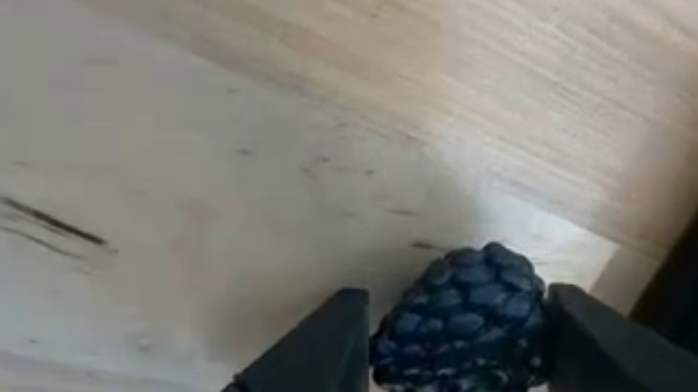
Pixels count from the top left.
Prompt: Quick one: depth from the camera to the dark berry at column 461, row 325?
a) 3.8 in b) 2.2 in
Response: a

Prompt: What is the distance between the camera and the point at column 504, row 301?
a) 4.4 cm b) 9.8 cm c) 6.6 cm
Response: b

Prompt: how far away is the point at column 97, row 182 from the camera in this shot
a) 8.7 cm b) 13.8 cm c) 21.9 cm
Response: a

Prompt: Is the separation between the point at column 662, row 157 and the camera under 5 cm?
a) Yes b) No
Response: b

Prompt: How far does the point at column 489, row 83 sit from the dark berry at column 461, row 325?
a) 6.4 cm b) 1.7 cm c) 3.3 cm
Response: c

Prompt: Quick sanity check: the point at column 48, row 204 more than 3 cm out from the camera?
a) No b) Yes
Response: b

